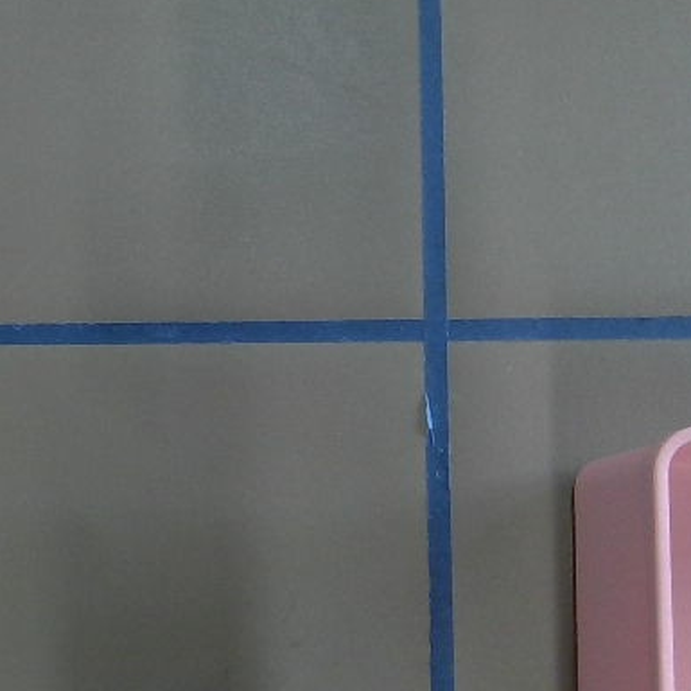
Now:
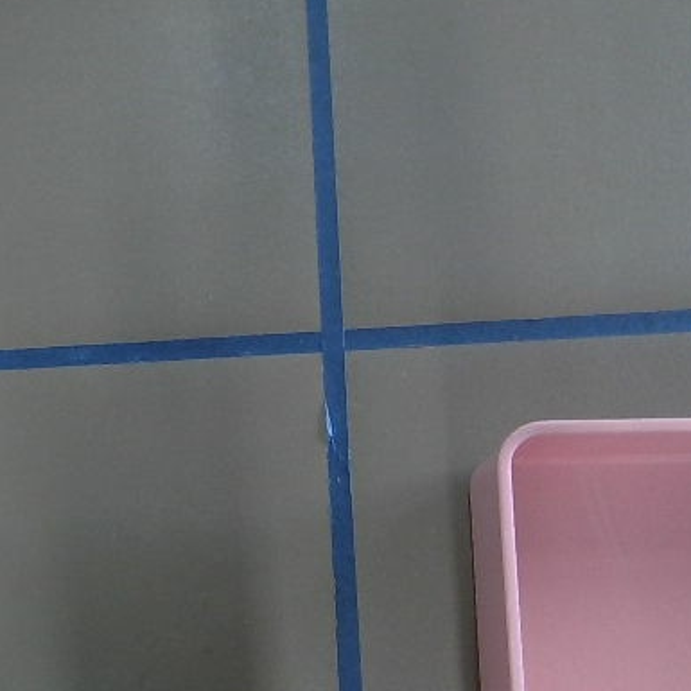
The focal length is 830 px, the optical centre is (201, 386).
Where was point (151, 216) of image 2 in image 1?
[247, 191]
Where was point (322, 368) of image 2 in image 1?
[423, 358]
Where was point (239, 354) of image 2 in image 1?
[336, 340]
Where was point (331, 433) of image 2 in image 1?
[430, 426]
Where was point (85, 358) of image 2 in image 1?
[173, 337]
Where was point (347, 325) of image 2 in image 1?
[451, 315]
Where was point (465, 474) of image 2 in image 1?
[570, 475]
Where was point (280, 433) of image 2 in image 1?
[377, 424]
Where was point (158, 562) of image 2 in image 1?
[245, 553]
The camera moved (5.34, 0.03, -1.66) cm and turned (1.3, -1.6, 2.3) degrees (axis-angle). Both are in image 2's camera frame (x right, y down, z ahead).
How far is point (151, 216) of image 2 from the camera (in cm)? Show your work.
Same point in image 1: (247, 191)
Lens distortion: small
With the camera's turn undone = (247, 191) rotated by (-1.3, 1.6, -2.3) degrees = (263, 208)
Disparity in x = 263 - 151 = 112 px
Pixels from centre = 263 - 201 = 62 px
Depth = (focal length * move right - pixels from centre * move ahead) / disparity = (830 * 5.34 - 62 * (-1.66)) / 112 = (4432.2 - (-102.92)) / 112 = 4535.12 / 112 = 40.5 cm
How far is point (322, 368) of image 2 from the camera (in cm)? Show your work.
Same point in image 1: (423, 358)
Lens distortion: small
With the camera's turn undone = (423, 358) rotated by (-1.3, 1.6, -2.3) degrees = (447, 367)
Disparity in x = 447 - 322 = 125 px
Pixels from centre = 447 - 201 = 246 px
Depth = (focal length * move right - pixels from centre * move ahead) / disparity = (830 * 5.34 - 246 * (-1.66)) / 125 = (4432.2 - (-408.36)) / 125 = 4840.56 / 125 = 38.7 cm
